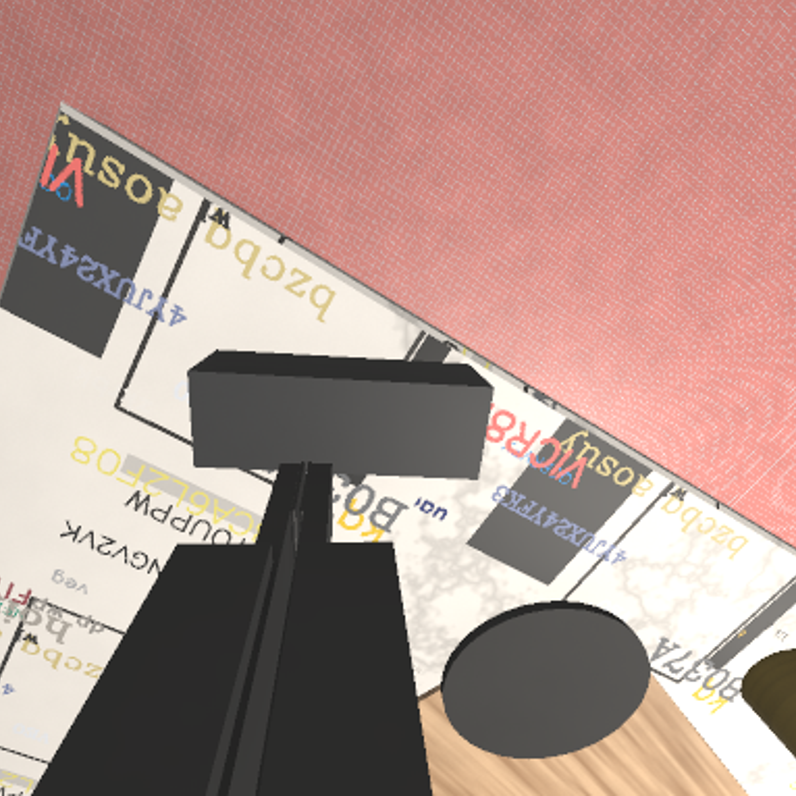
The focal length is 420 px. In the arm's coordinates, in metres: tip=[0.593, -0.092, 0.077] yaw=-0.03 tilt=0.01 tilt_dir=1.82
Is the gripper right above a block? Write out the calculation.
Block: at (339, 414)
Where the gripper would land: (312, 462)
Error right in the image ≈ 0.008 m
Error up in the image ≈ 0.014 m
Image right, in the arm's axes = (cos(yaw), sin(yaw)) = (cos(-0.03), sin(-0.03)) = (1.000, -0.030)
Image up, in the arm's axes = (-sin(yaw), cos(yaw)) = (0.030, 1.000)
Move = error right · image right + error up · image up = 0.008 · (1.000, -0.030) + 0.014 · (0.030, 1.000) = (0.008, 0.014) m
Target = tip + move = (0.593, -0.092) + (0.008, 0.014) = (0.601, -0.078) m
Distance to move = √(0.008² + 0.014²) = 0.016 m
Lined up (within 0.02 m)? 0.016 < 0.02, so yes
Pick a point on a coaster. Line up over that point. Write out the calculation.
Coaster: at (545, 680)
Where the gripper would land: (312, 462)
Error right in the image ≈ 0.090 m
Error up in the image ≈ -0.109 m
Image right, in the arm's axes = (cos(yaw), sin(yaw)) = (cos(-0.03), sin(-0.03)) = (1.000, -0.030)
Image up, in the arm's axes = (-sin(yaw), cos(yaw)) = (0.030, 1.000)
Move = error right · image right + error up · image up = 0.090 · (1.000, -0.030) + (-0.109) · (0.030, 1.000) = (0.087, -0.112) m
Target = tip + move = (0.593, -0.092) + (0.087, -0.112) = (0.680, -0.204) m
Distance to move = √(0.087² + (-0.112)²) = 0.142 m
Lined up before the move (within 0.02 m)? 0.142 ≥ 0.02, so no
